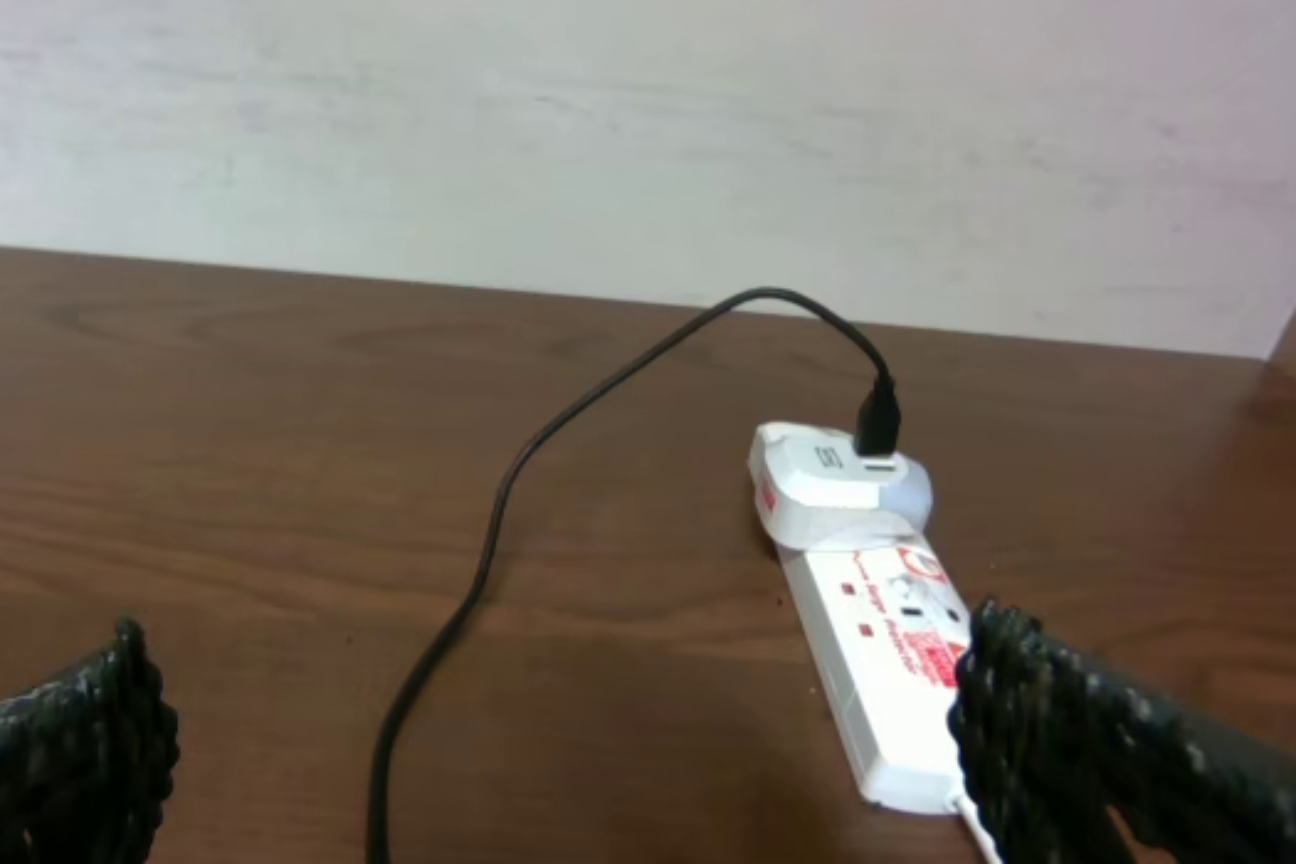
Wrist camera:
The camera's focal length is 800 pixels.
[request] longest dimension the white adapter at pixel (840, 504)
A: 7.7 centimeters B: 15.4 centimeters C: 30.9 centimeters D: 62.1 centimeters
[reply] B: 15.4 centimeters
[request] If I'm looking through this camera, how far away is the white adapter at pixel (840, 504)?
A: 21.2 centimeters B: 32.4 centimeters C: 13.9 centimeters D: 49.5 centimeters
[reply] B: 32.4 centimeters
[request] Quick check: width of the white adapter at pixel (840, 504)?
A: 5.9 centimeters B: 1.7 centimeters C: 0.9 centimeters D: 3.2 centimeters
[reply] A: 5.9 centimeters
